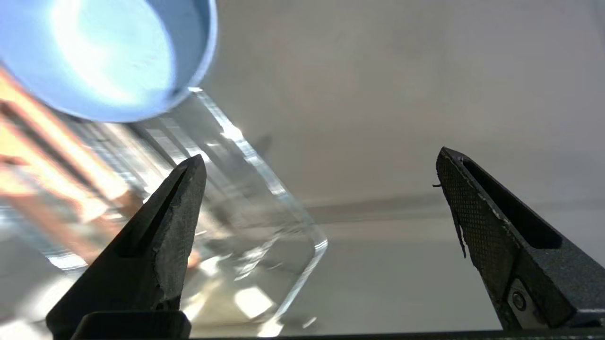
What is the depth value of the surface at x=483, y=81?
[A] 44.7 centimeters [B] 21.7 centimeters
[B]
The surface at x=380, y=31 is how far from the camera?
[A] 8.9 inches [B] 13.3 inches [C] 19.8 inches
[A]
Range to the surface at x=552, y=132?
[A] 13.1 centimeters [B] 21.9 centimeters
[B]
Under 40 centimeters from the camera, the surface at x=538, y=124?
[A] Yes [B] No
[A]
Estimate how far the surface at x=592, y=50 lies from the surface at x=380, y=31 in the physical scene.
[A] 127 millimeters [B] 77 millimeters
[A]
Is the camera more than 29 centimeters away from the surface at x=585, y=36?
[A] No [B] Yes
[A]
